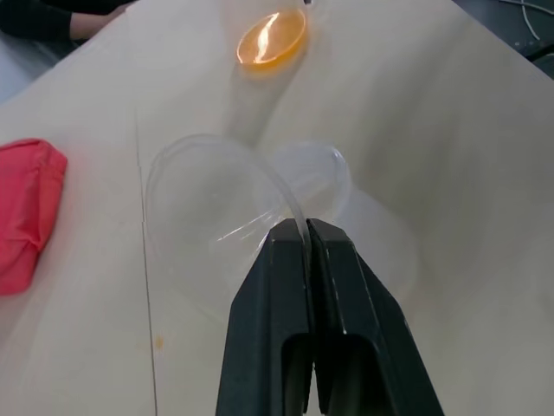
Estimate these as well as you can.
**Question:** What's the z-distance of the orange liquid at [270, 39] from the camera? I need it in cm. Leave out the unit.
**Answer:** 43.9

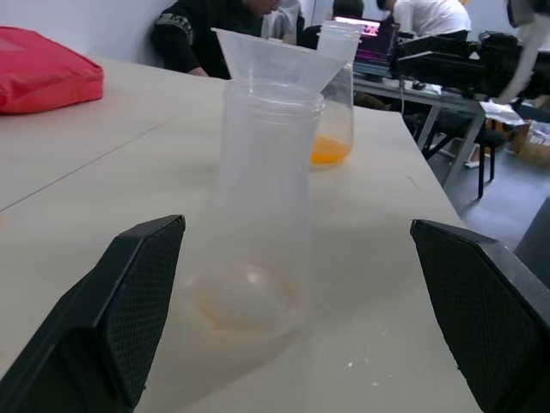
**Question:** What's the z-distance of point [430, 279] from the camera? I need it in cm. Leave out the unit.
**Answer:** 9.2

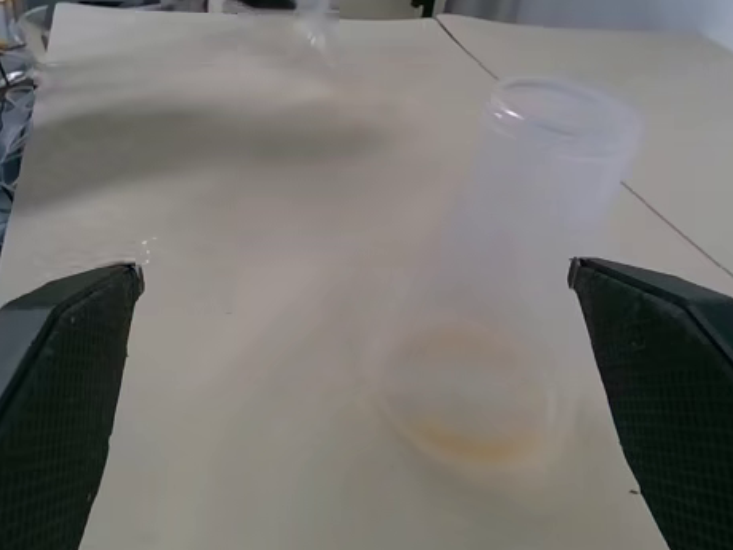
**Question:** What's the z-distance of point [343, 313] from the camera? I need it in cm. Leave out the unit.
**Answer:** 30.5

